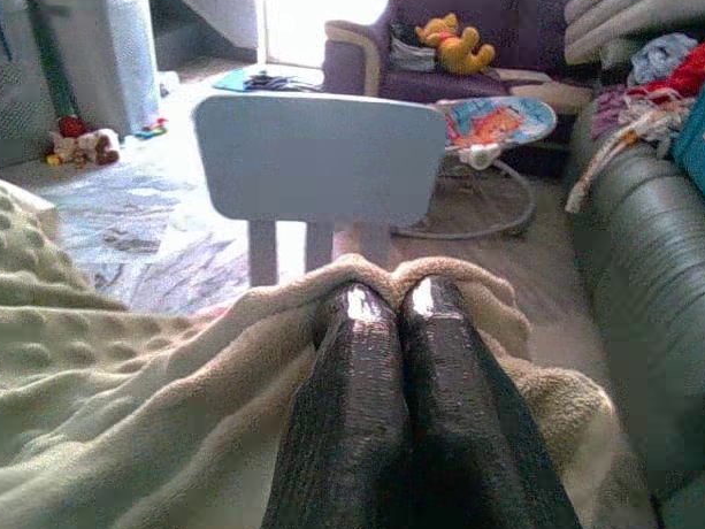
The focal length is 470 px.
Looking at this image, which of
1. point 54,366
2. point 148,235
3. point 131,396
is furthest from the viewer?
point 148,235

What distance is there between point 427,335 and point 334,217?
641 millimetres

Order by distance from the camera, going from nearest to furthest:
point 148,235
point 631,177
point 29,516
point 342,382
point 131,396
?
1. point 342,382
2. point 29,516
3. point 131,396
4. point 631,177
5. point 148,235

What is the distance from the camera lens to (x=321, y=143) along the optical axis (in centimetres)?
65.3

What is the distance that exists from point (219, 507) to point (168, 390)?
0.084ft

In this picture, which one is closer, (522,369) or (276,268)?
(522,369)

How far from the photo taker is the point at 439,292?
3.58 inches

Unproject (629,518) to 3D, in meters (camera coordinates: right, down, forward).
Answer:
(0.505, 0.462, 0.855)

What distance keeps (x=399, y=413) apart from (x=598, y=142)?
54.62 inches

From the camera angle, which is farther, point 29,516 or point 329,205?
point 329,205

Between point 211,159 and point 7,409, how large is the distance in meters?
0.558

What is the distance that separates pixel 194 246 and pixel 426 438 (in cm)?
140.1

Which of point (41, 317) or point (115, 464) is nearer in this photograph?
point (115, 464)

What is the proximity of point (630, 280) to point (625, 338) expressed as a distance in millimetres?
117

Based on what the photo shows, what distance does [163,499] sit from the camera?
94mm

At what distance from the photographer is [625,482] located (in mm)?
899

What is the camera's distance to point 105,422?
0.378 ft

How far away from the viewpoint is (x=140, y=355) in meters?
0.185

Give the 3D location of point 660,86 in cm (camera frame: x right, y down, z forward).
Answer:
(78.0, -45.0, 118.3)

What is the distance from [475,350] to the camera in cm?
7.0

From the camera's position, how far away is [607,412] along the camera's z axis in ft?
0.288

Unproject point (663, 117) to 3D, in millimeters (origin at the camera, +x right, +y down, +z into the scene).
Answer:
(733, -346, 1102)

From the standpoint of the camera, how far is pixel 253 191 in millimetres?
681
